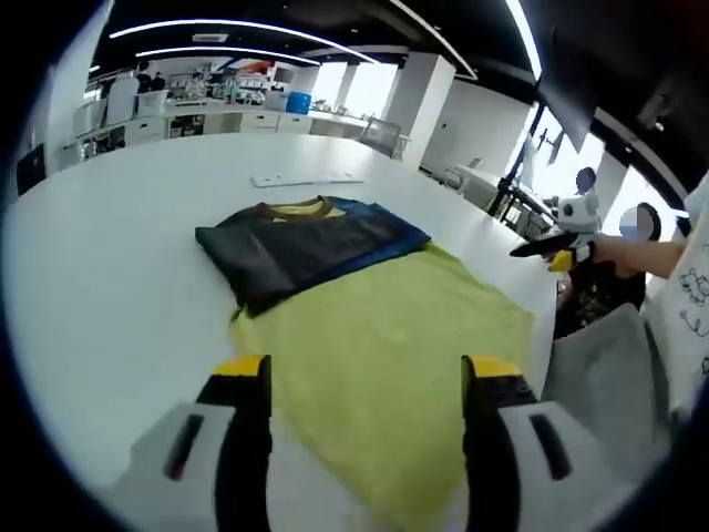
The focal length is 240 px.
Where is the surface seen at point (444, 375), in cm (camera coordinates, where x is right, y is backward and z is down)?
(8.0, -20.1, 11.5)

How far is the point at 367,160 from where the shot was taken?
0.833 metres

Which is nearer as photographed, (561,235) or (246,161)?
(561,235)

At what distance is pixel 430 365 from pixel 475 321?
11.1cm

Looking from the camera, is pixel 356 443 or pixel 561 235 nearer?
pixel 356 443

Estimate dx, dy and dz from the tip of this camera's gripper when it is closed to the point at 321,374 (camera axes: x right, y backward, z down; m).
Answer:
(-0.032, -0.048, 0.043)

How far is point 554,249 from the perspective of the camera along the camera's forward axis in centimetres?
33.0

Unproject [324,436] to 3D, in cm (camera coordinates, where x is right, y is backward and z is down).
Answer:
(-2.9, -13.1, 12.8)

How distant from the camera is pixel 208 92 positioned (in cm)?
354.3

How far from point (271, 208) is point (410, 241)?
9.04 inches

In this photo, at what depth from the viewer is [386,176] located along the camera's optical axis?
70.4 centimetres

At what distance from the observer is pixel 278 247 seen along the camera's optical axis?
0.901 feet

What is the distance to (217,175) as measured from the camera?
40.7 centimetres

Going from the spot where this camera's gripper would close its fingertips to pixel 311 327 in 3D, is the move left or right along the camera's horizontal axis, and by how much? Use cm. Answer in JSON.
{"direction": "left", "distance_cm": 4.6}

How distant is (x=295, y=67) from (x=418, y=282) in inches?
333.25

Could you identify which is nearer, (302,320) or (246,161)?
(302,320)

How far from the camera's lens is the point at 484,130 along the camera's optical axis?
3.965 meters

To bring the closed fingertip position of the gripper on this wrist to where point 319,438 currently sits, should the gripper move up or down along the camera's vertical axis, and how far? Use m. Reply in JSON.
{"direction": "down", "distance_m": 0.078}

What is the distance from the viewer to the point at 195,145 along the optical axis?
0.547 meters

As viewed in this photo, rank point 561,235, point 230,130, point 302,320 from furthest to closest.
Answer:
point 230,130 > point 561,235 > point 302,320

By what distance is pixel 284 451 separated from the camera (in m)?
0.113

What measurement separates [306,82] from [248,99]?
2.288 metres

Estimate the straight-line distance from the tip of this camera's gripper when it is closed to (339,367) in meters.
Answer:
0.072

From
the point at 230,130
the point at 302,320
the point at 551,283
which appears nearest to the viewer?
the point at 302,320

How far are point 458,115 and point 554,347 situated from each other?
5.500 metres

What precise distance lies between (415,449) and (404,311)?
0.152 metres

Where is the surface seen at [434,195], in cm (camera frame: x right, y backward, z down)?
(22.6, -70.8, -20.4)
